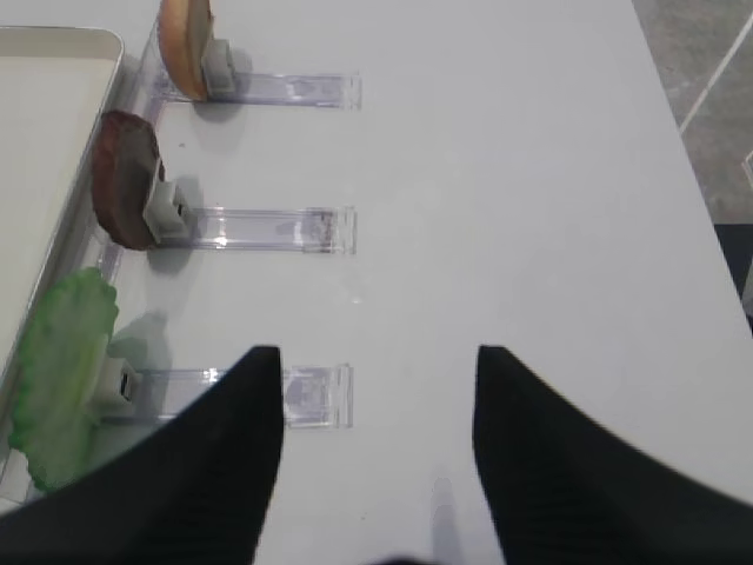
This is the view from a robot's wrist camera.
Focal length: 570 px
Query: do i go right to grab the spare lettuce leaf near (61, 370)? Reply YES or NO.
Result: NO
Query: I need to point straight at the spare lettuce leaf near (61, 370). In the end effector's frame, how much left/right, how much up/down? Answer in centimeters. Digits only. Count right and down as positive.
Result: [-15.5, 8.5]
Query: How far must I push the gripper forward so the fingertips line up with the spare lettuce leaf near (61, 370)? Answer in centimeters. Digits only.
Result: 14.1
